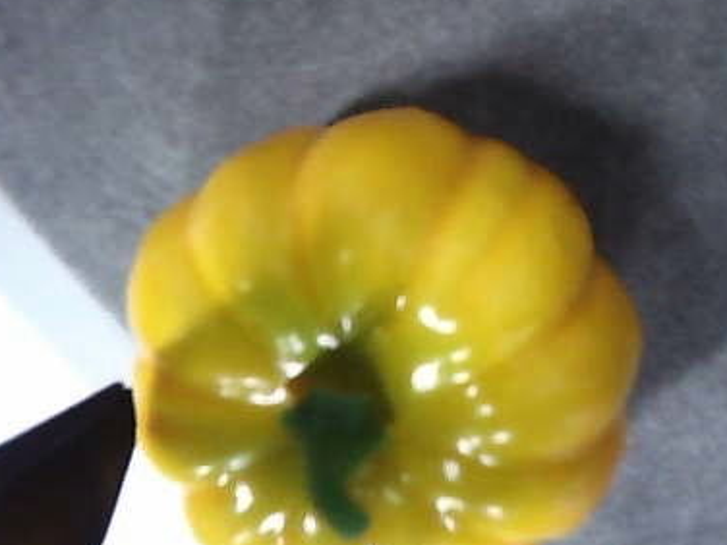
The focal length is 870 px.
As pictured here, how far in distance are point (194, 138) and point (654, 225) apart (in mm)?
91

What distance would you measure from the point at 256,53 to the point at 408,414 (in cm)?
7.9

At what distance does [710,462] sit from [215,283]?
0.11 metres

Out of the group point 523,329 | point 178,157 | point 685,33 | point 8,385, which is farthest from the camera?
point 8,385

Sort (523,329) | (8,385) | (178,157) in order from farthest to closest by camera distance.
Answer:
1. (8,385)
2. (178,157)
3. (523,329)

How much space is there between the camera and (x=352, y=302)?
0.395 ft

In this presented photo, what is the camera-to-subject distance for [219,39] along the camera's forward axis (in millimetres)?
166

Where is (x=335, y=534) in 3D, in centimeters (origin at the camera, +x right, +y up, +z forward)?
(-0.4, -3.8, 13.2)

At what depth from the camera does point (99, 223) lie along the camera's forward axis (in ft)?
0.61

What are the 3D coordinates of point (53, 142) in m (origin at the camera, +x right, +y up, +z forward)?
(-0.062, 0.027, 0.183)

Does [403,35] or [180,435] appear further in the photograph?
[403,35]

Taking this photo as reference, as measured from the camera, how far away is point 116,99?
176 millimetres

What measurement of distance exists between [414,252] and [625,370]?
38 millimetres

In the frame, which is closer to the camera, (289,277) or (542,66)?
(289,277)

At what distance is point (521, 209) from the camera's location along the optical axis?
0.12m

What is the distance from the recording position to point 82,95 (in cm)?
17.7

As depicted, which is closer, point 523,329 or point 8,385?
point 523,329

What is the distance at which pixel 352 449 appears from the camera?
0.12m

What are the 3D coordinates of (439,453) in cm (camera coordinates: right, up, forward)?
(1.1, -2.5, 12.4)

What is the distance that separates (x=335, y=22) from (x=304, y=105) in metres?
0.02

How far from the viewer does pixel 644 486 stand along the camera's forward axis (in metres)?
0.18

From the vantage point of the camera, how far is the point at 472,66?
0.16 metres

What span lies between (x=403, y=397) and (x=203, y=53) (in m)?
0.08
